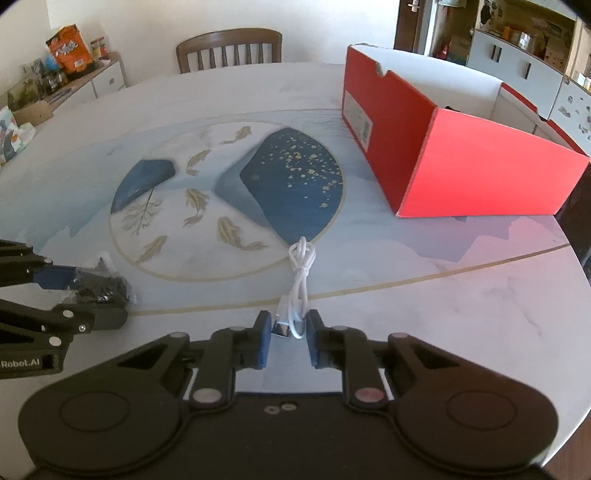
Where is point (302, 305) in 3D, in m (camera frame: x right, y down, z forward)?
(0.007, 0.033, 0.166)

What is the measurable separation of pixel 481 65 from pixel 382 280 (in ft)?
8.411

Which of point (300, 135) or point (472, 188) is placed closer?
point (472, 188)

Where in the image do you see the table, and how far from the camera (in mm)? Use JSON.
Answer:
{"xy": [461, 314], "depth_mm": 175}

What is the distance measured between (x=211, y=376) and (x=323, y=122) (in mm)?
349

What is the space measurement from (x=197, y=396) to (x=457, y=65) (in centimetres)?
46.1

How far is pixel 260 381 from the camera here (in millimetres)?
151

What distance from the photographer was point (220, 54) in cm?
95.7

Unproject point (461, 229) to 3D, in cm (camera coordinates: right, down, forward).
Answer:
(16.5, -2.2, 22.7)

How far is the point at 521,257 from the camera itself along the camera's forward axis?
206 millimetres

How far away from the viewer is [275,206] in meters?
0.239

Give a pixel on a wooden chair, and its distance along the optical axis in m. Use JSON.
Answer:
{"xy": [229, 39], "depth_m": 0.885}

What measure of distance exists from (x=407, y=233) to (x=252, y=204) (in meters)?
0.138

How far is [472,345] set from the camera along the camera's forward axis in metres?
0.160

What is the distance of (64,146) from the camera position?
1.162 feet

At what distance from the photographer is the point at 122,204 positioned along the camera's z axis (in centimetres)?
24.7

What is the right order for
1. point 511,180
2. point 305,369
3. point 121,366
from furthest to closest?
1. point 511,180
2. point 305,369
3. point 121,366

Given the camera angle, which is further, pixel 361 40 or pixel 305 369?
pixel 361 40

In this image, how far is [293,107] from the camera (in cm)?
36.7
